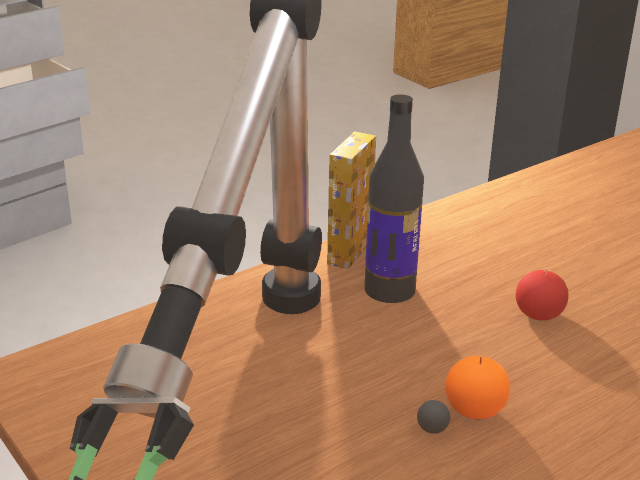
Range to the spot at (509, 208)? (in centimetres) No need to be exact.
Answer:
168 cm.
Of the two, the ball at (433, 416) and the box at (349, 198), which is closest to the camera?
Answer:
The ball.
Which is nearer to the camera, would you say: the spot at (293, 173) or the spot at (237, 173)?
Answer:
The spot at (237, 173).
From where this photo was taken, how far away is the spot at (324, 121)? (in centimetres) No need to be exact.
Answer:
384 cm.
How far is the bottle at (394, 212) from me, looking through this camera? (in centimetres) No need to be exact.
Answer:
135 cm.
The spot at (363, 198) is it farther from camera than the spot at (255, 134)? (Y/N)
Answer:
Y.
